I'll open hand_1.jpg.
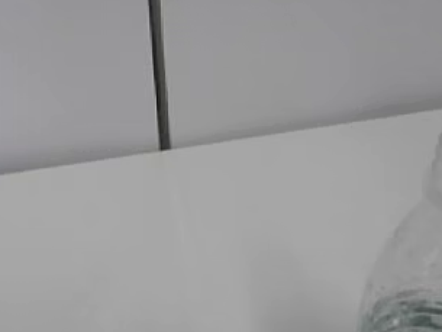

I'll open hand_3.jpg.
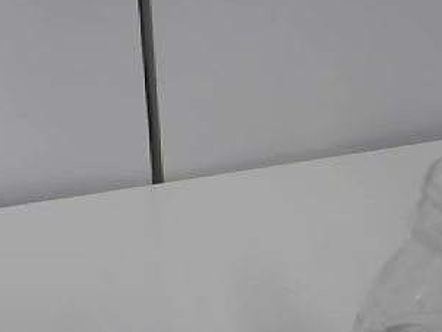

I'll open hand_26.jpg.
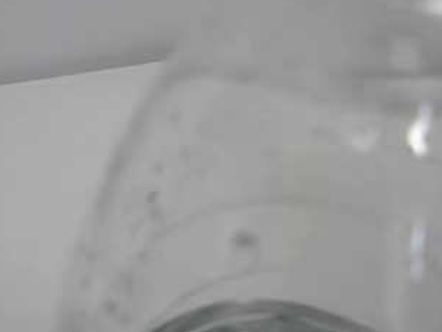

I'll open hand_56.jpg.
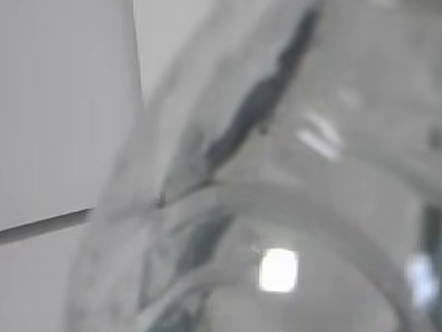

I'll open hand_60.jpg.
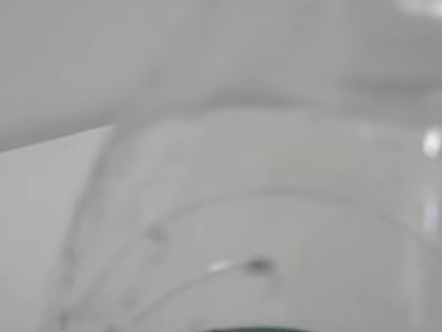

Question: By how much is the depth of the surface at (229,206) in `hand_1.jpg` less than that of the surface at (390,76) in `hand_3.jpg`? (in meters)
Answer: 0.080 metres

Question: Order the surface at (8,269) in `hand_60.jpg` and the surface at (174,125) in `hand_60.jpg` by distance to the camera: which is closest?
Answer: The surface at (8,269) in `hand_60.jpg`

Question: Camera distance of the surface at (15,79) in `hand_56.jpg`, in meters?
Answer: 0.364 metres

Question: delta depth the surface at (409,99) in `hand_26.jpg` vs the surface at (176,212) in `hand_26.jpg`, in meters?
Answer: 0.109 metres

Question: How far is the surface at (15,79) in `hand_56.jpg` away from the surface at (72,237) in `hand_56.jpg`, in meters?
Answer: 0.091 metres

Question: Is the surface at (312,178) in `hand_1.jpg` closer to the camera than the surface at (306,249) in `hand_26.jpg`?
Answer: No

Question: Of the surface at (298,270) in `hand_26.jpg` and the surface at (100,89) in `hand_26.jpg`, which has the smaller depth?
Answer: The surface at (298,270) in `hand_26.jpg`

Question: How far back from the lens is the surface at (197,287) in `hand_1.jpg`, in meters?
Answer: 0.398 metres

